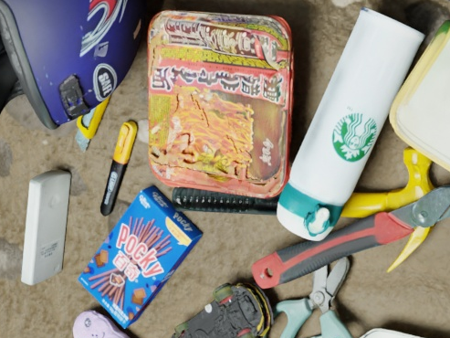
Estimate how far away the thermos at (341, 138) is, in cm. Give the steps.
Opposite edges: (394, 19), (295, 235)
True size parallel to the image plane ≈ 22.9 cm
Apparent size = sqrt((394 - 295)^2 + (235 - 19)^2) = 238 px
Focal length ≈ 840 px
Depth = focal length * true size / apparent size = 840 * 22.9 / 238 = 80.8 cm
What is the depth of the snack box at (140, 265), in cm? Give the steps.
Opposite edges: (177, 210), (102, 307)
True size parallel to the image plane ≈ 14.3 cm
Apparent size = sqrt((177 - 102)^2 + (307 - 210)^2) = 123 px
Depth = focal length * true size / apparent size = 840 * 14.3 / 123 = 97.7 cm
